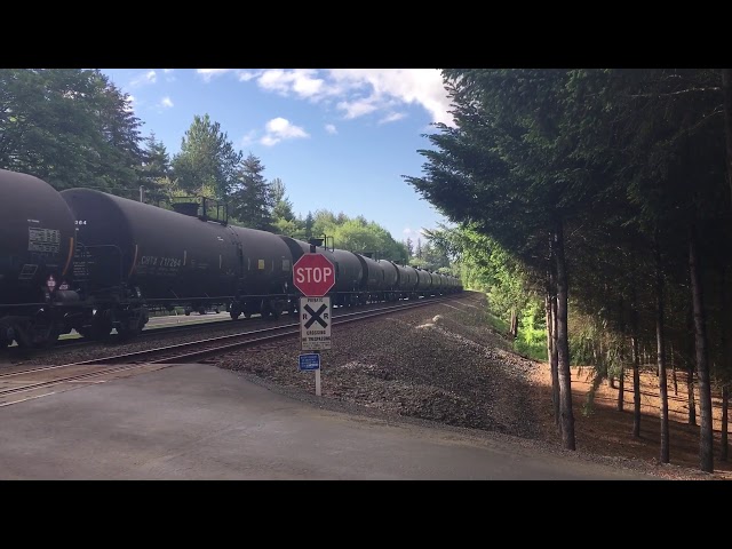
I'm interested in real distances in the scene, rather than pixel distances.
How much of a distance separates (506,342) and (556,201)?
1195 inches

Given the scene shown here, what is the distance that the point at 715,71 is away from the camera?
6.97 metres

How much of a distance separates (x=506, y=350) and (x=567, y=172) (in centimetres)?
2660

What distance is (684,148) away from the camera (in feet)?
24.6

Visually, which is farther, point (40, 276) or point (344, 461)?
point (40, 276)

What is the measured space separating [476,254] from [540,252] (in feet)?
22.1

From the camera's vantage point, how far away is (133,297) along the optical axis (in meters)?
14.6

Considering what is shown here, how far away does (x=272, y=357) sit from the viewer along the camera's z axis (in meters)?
12.5

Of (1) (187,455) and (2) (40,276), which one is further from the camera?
(2) (40,276)

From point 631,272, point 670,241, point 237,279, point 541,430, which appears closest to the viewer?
point 670,241

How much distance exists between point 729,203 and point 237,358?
10241 mm

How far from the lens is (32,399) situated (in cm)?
742

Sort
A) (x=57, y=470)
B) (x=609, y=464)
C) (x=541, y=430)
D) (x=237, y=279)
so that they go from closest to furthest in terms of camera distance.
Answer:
(x=57, y=470)
(x=609, y=464)
(x=541, y=430)
(x=237, y=279)

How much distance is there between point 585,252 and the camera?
47.1 ft

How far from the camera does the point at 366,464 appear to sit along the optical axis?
5.12 meters

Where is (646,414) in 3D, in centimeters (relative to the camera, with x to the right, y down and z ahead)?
(1271, 634, 2239)

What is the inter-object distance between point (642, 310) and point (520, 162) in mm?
6359

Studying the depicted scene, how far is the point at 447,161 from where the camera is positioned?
43.3 ft

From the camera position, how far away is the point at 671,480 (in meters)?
4.95

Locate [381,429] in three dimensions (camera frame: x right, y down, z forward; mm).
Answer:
(208, 2089, 6664)

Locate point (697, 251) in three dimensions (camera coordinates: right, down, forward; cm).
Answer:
(675, -48, 1008)

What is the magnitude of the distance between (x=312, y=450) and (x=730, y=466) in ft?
47.3

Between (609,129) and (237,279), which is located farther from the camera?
(237,279)
